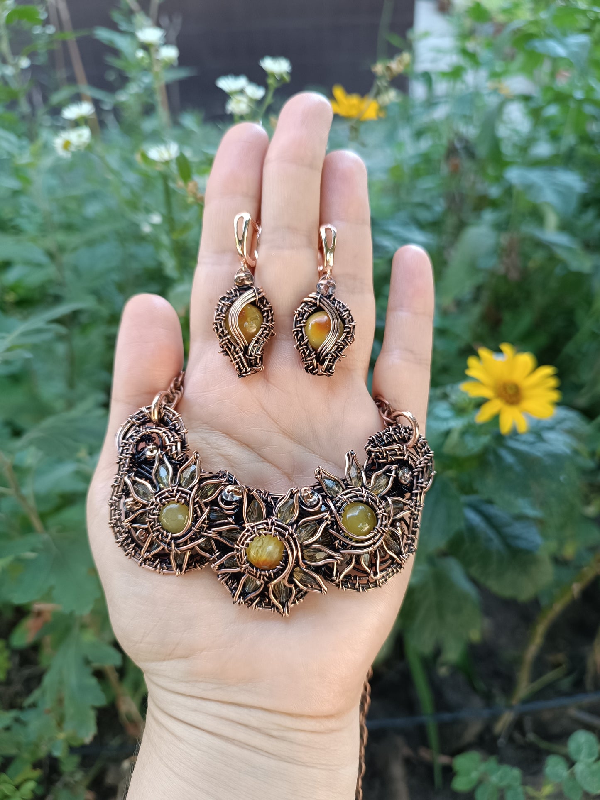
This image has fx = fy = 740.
### What's your best estimate of how long the copper earring near (245, 306) is?
0.052 m

### the sunflower necklace pendant near (263, 519), width
0.092 m

### How much is the distance from the sunflower necklace pendant near (263, 519) to the copper earring near (245, 306)?
0.067 m

### Do you know how wide the copper earring near (245, 306) is?
0.018 m

### Depth reading at the copper earring near (245, 306)?
0.232 m

